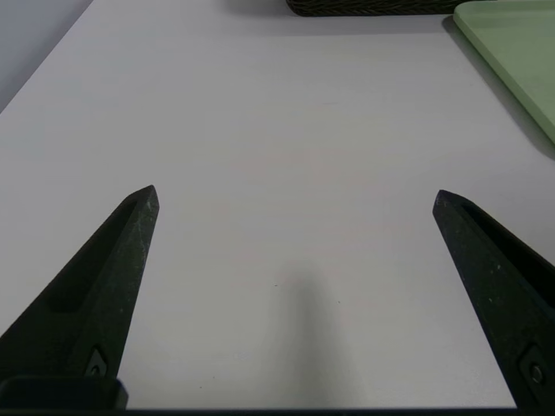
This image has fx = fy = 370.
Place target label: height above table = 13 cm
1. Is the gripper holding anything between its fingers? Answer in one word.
No
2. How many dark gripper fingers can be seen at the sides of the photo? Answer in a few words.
Two gripper fingers
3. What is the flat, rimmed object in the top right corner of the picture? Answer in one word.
Tray
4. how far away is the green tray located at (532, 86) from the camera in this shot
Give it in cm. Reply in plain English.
The green tray located at (532, 86) sits about 31.7 centimeters away.
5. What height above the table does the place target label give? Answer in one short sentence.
The label gives a height of 13 cm above the table.
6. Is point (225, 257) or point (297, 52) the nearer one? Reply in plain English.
Point (225, 257) sits closer.
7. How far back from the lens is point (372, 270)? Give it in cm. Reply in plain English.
About 20.0 centimeters from the camera.
